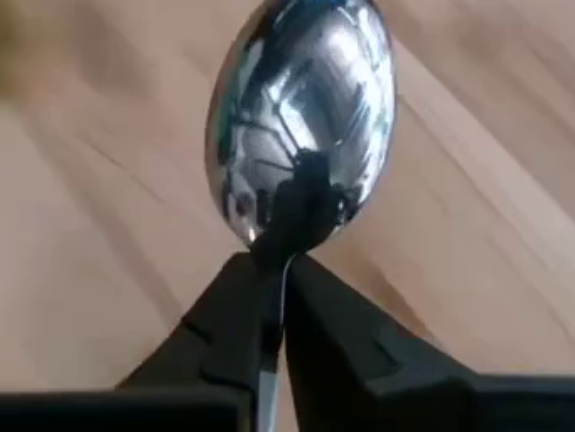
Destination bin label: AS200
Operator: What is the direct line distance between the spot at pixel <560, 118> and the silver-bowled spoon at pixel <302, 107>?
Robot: 3.3 inches.
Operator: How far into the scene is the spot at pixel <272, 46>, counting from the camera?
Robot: 3.9 inches.
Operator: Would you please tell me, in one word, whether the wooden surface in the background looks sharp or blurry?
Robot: Blurry
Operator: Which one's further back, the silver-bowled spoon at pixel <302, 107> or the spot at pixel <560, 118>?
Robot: The spot at pixel <560, 118>.
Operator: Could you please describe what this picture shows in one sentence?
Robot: A black gripper is holding a shiny metal spoon above a light wooden surface.
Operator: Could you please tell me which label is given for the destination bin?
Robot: The label is AS200.
